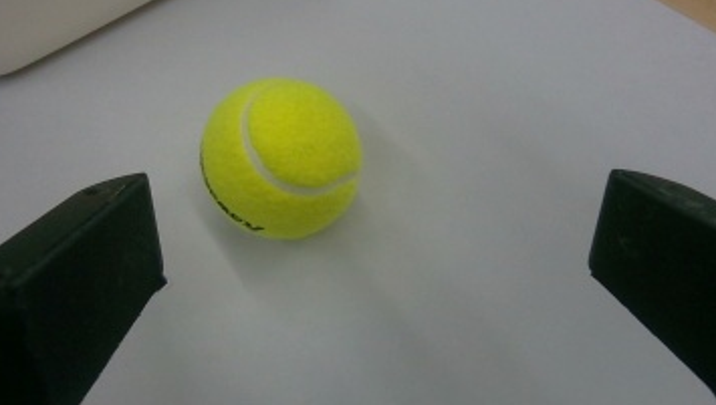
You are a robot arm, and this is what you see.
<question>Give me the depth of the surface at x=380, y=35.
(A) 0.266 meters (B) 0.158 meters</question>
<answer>A</answer>
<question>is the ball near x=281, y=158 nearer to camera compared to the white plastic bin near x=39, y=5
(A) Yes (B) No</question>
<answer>A</answer>
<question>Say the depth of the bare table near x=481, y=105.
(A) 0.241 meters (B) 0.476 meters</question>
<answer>A</answer>
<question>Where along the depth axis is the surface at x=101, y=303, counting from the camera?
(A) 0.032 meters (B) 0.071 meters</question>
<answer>B</answer>
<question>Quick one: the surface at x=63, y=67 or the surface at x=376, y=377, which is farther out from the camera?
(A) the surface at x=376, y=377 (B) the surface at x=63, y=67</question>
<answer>B</answer>
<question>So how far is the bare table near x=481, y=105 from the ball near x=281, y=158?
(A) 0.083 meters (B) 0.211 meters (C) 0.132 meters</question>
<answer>C</answer>
